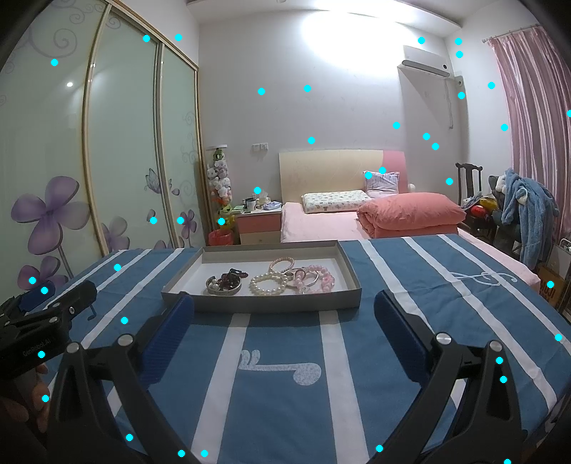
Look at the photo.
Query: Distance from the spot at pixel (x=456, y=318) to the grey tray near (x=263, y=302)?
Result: Somewhere around 1.0ft.
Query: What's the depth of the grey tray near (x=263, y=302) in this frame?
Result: Looks like 1.0ft.
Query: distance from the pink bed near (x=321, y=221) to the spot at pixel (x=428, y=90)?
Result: Roughly 7.8ft in a straight line.
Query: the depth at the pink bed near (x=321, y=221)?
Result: Close to 5.6ft.
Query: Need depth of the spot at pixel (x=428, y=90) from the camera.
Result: 6.3ft.
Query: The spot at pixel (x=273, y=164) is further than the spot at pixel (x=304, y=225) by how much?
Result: Roughly 2.1ft farther from the camera.
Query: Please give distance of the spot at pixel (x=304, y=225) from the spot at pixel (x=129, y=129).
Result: 4.8ft or so.
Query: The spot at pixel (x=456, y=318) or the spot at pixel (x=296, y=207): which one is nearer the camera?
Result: Should be the spot at pixel (x=456, y=318).
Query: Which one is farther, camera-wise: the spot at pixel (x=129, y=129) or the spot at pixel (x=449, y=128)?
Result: The spot at pixel (x=449, y=128) lies farther out.
